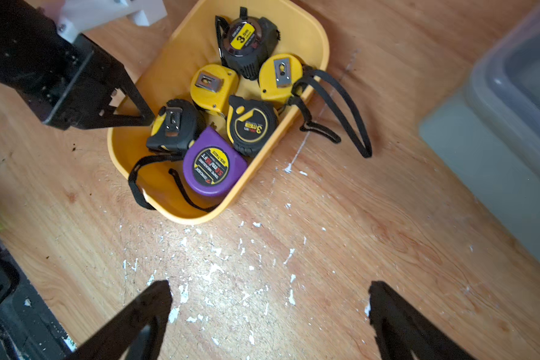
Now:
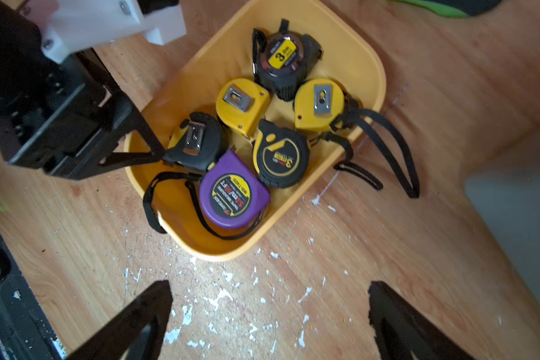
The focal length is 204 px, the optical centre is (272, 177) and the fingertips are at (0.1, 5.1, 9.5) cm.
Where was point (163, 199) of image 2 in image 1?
[147, 180]
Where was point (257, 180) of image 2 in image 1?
[233, 150]
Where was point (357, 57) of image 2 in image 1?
[306, 30]
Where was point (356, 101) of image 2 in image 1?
[311, 67]
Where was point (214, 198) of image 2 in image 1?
[196, 170]
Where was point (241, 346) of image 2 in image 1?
[237, 313]
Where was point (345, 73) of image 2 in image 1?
[301, 47]
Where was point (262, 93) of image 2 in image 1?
[230, 73]
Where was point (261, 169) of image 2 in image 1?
[235, 139]
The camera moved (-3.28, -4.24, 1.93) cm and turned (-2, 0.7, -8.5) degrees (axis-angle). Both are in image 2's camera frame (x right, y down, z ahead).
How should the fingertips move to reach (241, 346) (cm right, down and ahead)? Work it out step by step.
In image 1: (237, 313)
Lens distortion: small
Corrected for the turn = (237, 313) rotated by (2, -0.7, 8.5) degrees = (216, 297)
Shift in y = 297 - 346 = -49 px
Pixels from centre = 297 - 177 = 120 px
Depth = (focal length * move down - pixels from centre * move ahead) / shift = (204 * (-4.24) - 120 * 1.93) / (-49) = (-864.96 - 231.6) / (-49) = -1096.56 / (-49) = 22.4 cm
Right of the camera ~ -3.4 cm
Down from the camera ~ 17.3 cm
Offset = (right, down, depth) - fingertips = (-3.4, 17.3, 22.4) - (0.1, 5.1, 9.5) = (-3.5, 12.2, 12.9) cm
Is that point where the fingertips would close? no
